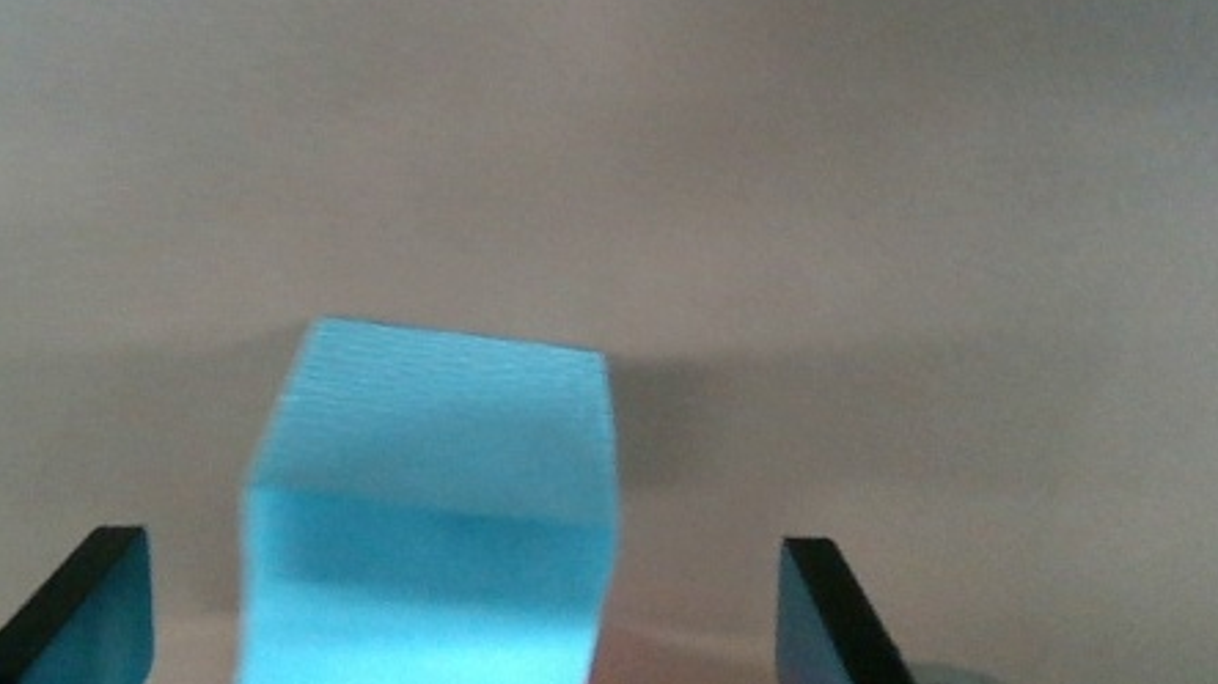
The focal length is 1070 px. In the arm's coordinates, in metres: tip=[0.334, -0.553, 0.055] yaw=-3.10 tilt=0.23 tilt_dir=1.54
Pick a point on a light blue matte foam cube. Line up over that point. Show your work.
Light blue matte foam cube: pixel (430, 498)
Where the gripper would land: (466, 588)
Gap right in the image ≈ -0.005 m
Gap up in the image ≈ 0.014 m
Image right, in the arm's axes = (cos(yaw), sin(yaw)) = (cos(-3.10), sin(-3.10)) = (-0.999, -0.042)
Image up, in the arm's axes = (-sin(yaw), cos(yaw)) = (0.042, -0.999)
Move = gap right · image right + gap up · image up = -0.005 · (-0.999, -0.042) + 0.014 · (0.042, -0.999) = (0.006, -0.014) m
Target = tip + move = (0.334, -0.553) + (0.006, -0.014) = (0.340, -0.567) m
Distance to move = √(0.006² + (-0.014)²) = 0.015 m
Lined up to begin with (within 0.02 m)? 0.015 < 0.02, so yes
